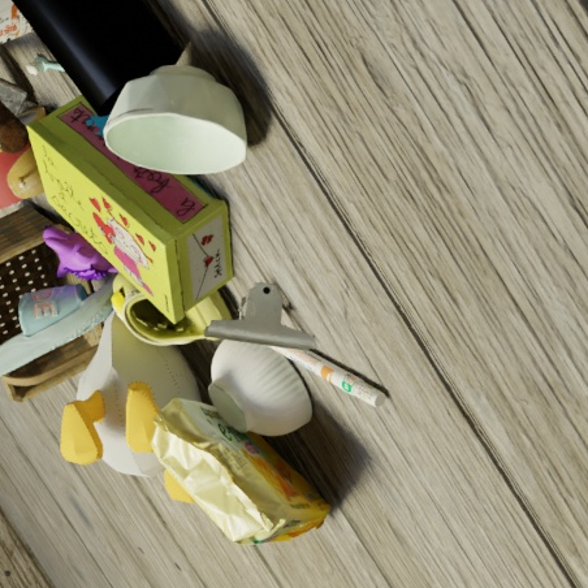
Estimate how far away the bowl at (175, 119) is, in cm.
96.5
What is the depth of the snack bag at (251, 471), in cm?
122.2
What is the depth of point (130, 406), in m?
1.282
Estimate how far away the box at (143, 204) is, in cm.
116.6
